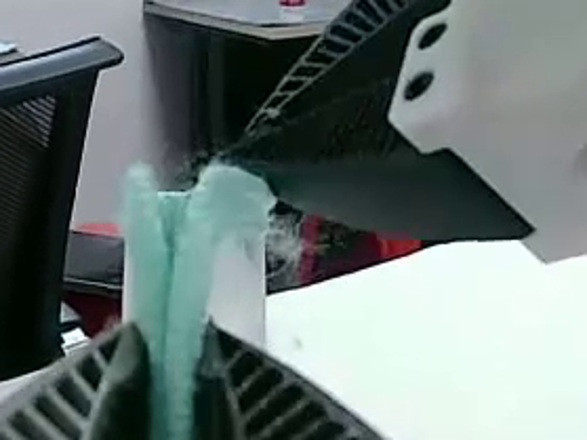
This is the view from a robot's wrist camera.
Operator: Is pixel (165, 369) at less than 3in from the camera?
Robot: no
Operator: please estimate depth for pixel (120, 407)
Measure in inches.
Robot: 4.3in
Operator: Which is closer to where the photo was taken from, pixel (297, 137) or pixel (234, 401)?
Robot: pixel (234, 401)
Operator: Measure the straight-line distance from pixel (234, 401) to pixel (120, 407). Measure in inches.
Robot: 0.5in
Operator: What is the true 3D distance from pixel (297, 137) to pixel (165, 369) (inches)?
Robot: 2.5in
